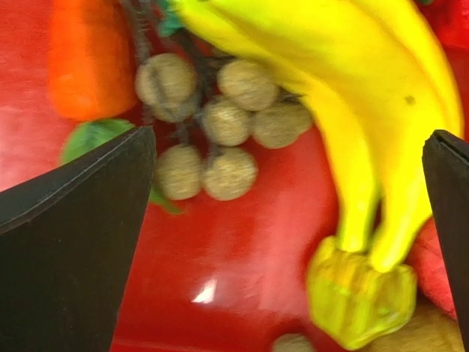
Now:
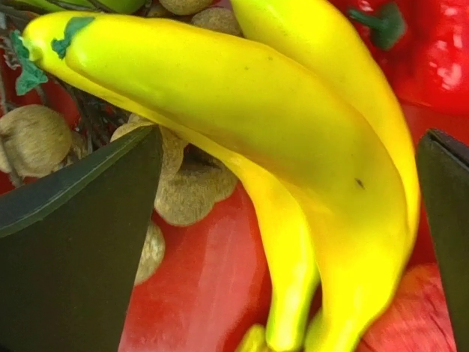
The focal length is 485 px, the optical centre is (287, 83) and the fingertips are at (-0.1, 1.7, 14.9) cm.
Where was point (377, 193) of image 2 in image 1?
[424, 109]
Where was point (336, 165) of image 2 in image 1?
[390, 84]
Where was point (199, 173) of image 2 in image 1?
[287, 107]
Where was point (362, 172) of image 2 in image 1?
[412, 90]
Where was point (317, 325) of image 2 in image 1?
[379, 232]
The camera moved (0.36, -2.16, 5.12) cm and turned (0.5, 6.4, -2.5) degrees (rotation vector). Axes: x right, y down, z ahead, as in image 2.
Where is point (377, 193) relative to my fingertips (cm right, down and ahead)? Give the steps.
In image 1: (424, 109)
Lens distortion: small
With the camera's turn undone = (424, 109) rotated by (-0.5, -6.4, 2.5) degrees = (366, 117)
Shift in y = 117 - 193 = -76 px
Pixels from centre = 117 - 83 = 34 px
Depth = (focal length * move down - pixels from centre * move ahead) / shift = (485 * (-2.16) - 34 * 5.12) / (-76) = (-1047.6 - 174.08) / (-76) = -1221.68 / (-76) = 16.1 cm
Right of the camera = (x - centre x) * depth / focal length = (377 - 287) * 16.1 / 485 = 3.0 cm
Down from the camera = (y - centre y) * depth / focal length = (193 - 83) * 16.1 / 485 = 3.7 cm
From the fingertips = (right, down, depth) - fingertips = (3.0, 3.7, 16.1) - (-0.1, 1.7, 14.9) = (3.1, 2.0, 1.2) cm
Between the fingers? no
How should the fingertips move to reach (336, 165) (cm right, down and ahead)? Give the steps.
In image 1: (390, 84)
Lens distortion: small
With the camera's turn undone = (390, 84) rotated by (-0.5, -6.4, 2.5) degrees = (334, 91)
Shift in y = 91 - 165 = -74 px
Pixels from centre = 91 - 83 = 8 px
Depth = (focal length * move down - pixels from centre * move ahead) / shift = (485 * (-2.16) - 8 * 5.12) / (-74) = (-1047.6 - 40.96) / (-74) = -1088.56 / (-74) = 14.7 cm
Right of the camera = (x - centre x) * depth / focal length = (336 - 287) * 14.7 / 485 = 1.5 cm
Down from the camera = (y - centre y) * depth / focal length = (165 - 83) * 14.7 / 485 = 2.5 cm
From the fingertips = (right, down, depth) - fingertips = (1.5, 2.5, 14.7) - (-0.1, 1.7, 14.9) = (1.6, 0.8, -0.2) cm
Between the fingers? yes
